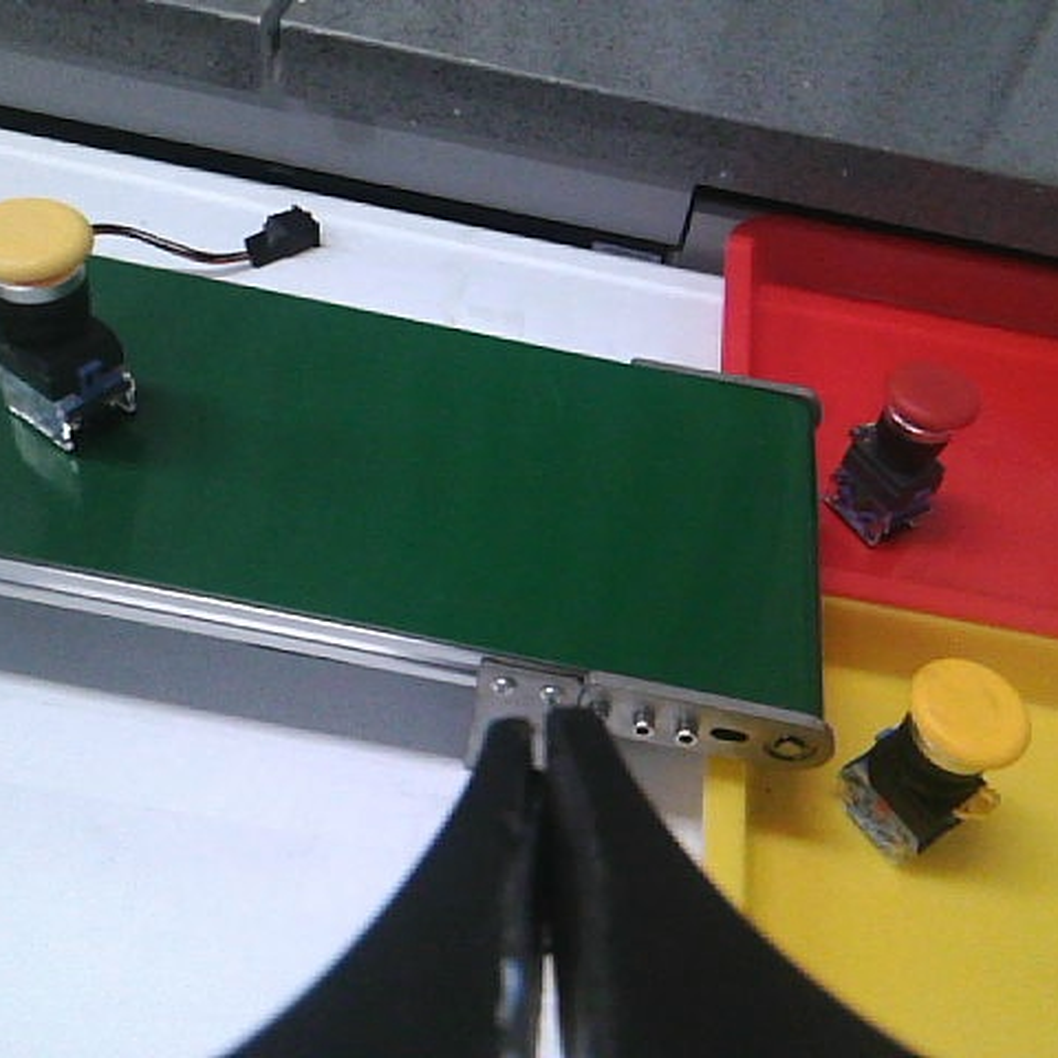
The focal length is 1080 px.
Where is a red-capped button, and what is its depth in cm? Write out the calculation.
Pixel: (931, 395)
Edge pixels: (886, 385), (977, 411)
Apparent span = sqrt((977 - 886)^2 + (411 - 385)^2) = 95 px
Actual span: about 3.6 cm
Distance from the camera = focal length * actual span / apparent span = 1080 * 3.6 / 95 = 40.9 cm
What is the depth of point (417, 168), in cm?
59.3
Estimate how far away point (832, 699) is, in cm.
42.6
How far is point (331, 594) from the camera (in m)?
0.348
